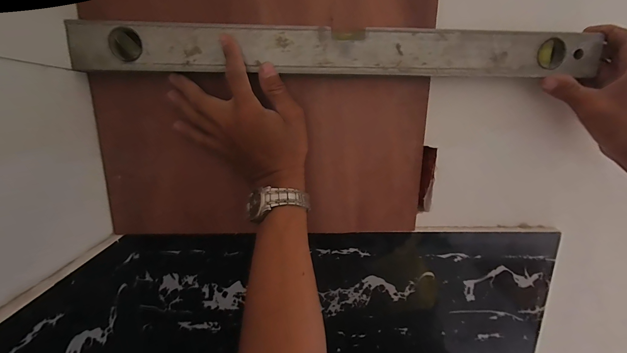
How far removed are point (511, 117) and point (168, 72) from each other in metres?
0.450

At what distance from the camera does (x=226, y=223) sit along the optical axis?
0.380 meters

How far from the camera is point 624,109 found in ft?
0.987

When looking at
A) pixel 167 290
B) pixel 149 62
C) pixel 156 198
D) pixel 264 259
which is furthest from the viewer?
pixel 167 290

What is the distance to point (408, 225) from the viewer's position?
39.5 cm

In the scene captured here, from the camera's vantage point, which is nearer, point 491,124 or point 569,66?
point 569,66

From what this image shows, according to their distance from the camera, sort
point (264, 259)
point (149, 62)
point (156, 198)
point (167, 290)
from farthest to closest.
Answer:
point (167, 290) → point (156, 198) → point (149, 62) → point (264, 259)

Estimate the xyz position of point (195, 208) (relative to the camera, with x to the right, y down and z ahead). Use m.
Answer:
(-0.155, 0.042, 0.374)

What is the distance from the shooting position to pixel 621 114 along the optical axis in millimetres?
303

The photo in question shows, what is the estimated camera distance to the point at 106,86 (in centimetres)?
33.1

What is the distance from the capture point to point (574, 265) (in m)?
0.419

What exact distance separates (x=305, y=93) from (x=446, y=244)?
288 millimetres

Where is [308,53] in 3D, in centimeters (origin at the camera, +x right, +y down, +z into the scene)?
(-0.6, -13.6, 31.8)

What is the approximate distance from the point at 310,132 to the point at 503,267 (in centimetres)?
34.4

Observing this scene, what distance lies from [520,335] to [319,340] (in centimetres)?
38.3

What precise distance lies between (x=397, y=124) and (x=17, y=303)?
417 millimetres

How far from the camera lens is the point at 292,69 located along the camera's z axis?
12.72 inches

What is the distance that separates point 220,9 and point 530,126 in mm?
431

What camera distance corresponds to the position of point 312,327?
251 millimetres

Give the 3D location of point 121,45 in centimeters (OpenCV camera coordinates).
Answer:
(-20.8, -14.2, 31.1)

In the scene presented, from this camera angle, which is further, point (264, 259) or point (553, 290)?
point (553, 290)

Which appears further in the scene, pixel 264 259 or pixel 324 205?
pixel 324 205

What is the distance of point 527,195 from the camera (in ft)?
1.378
